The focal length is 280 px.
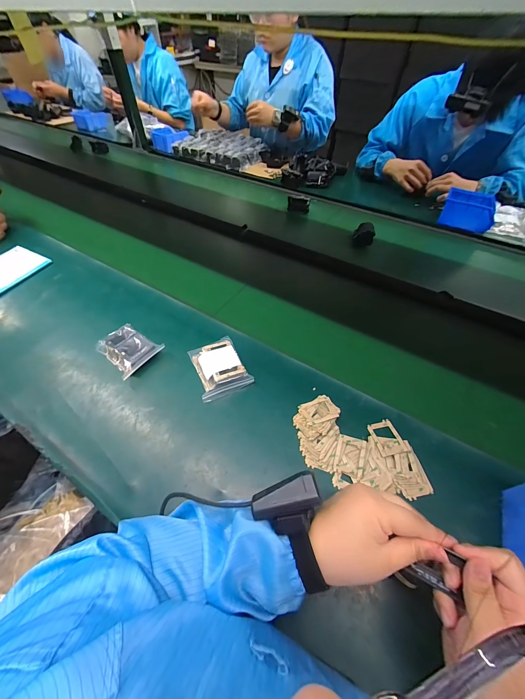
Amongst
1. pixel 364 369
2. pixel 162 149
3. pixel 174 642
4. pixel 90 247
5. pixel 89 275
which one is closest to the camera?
pixel 174 642

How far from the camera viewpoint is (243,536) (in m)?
0.26

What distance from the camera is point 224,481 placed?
1.293ft

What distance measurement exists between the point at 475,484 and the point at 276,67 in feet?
4.91

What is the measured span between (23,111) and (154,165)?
3.421 feet

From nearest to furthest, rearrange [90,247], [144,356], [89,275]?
[144,356] < [89,275] < [90,247]

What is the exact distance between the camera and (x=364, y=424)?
438 mm

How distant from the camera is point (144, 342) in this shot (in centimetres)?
51.4

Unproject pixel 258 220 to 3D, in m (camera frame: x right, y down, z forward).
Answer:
(-0.014, -0.512, 1.099)

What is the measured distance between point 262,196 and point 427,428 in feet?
3.29

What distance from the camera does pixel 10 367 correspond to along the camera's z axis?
1.692 ft

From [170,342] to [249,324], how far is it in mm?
165

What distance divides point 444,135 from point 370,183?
10.40 inches

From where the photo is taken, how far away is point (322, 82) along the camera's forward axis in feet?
3.49

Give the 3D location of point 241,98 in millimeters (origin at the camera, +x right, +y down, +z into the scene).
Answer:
(-92, -1114, 1230)

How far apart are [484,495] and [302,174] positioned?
1.03 metres

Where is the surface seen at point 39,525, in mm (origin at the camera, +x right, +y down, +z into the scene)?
(-514, 405, 638)

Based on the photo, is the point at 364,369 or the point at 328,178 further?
the point at 328,178

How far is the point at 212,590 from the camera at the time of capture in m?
0.24

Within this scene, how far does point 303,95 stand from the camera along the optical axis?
1.09 metres

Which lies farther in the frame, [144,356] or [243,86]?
[243,86]

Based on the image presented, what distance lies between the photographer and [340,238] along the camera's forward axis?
84.2cm
